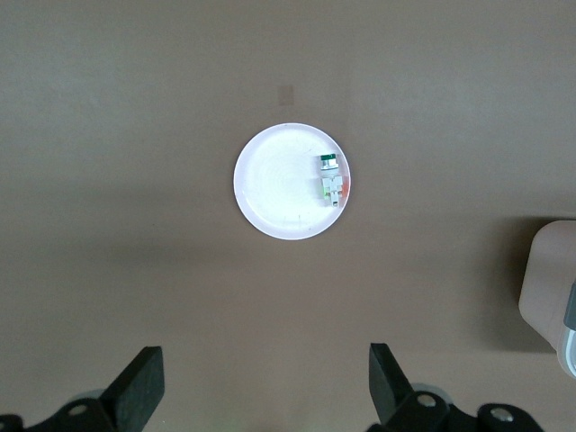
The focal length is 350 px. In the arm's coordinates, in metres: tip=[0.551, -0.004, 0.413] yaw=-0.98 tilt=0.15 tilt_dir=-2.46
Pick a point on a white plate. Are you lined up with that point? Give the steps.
White plate: pixel (281, 200)
Spot straight below the gripper: (280, 199)
Error right in the picture: about 0.001 m
Error up in the picture: about -0.003 m
Picture right, in the arm's axes = (cos(yaw), sin(yaw)) = (cos(-0.98), sin(-0.98)) = (0.557, -0.830)
Picture up, in the arm's axes = (-sin(yaw), cos(yaw)) = (0.830, 0.557)
Move = error right * picture right + error up * picture up = 0.001 * (0.557, -0.830) + (-0.003) * (0.830, 0.557) = (-0.002, -0.003) m
Goal = tip + move = (0.551, -0.004) + (-0.002, -0.003) = (0.549, -0.007) m
Distance to move = sqrt((-0.002)^2 + (-0.003)^2) = 0.004 m
Lined up (within 0.02 m)? 0.004 < 0.02, so yes
